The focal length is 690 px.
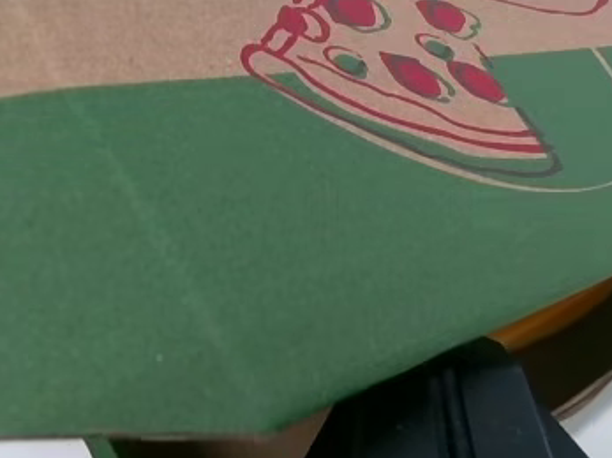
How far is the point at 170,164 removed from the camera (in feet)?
0.255

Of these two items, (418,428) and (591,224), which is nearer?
(418,428)

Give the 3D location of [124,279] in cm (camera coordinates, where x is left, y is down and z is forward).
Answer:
(1.6, 0.5, 6.5)

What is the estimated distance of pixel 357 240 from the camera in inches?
3.04

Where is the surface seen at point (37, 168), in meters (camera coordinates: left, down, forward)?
(0.026, -0.006, 0.072)

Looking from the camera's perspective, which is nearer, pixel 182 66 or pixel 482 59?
pixel 182 66

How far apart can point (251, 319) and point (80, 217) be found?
0.019 meters

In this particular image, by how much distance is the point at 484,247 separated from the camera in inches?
3.28

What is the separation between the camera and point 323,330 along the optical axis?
6.7 cm

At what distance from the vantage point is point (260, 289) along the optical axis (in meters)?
0.068

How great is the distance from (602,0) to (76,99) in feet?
0.432

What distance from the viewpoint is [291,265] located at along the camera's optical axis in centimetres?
7.2

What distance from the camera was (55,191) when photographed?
7.1 centimetres

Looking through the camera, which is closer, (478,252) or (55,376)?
(55,376)

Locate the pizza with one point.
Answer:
(559, 317)

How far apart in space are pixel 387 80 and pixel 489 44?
1.24 inches

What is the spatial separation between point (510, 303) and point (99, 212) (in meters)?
0.045

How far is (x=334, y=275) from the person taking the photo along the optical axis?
0.072 metres
